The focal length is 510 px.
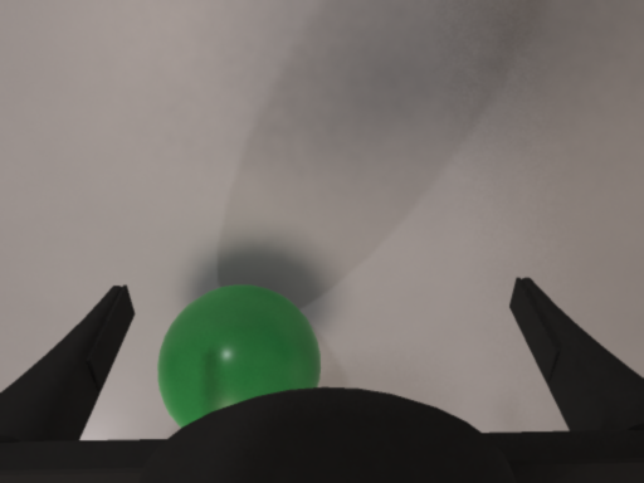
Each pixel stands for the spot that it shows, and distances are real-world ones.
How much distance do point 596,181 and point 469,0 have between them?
90mm

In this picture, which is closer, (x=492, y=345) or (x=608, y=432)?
(x=608, y=432)

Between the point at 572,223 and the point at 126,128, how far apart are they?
0.594 ft

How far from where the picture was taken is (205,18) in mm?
164

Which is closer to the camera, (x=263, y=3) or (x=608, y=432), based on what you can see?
(x=608, y=432)

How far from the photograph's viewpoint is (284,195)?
0.659 ft

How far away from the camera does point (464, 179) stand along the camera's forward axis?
0.200 meters

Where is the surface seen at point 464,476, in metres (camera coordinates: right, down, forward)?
(0.017, 0.028, 0.060)

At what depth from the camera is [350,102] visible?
0.595ft

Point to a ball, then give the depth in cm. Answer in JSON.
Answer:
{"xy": [234, 351], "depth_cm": 17.6}

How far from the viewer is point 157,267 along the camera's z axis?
218 mm

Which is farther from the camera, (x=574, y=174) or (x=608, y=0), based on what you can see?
(x=574, y=174)

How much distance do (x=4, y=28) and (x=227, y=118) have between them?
0.246 ft

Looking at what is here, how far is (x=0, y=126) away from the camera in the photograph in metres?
0.182

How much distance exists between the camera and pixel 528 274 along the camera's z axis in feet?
0.745

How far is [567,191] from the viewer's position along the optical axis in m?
0.204

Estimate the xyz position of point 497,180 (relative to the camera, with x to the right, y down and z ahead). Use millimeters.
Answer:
(69, -24, 201)

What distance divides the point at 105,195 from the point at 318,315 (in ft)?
0.345
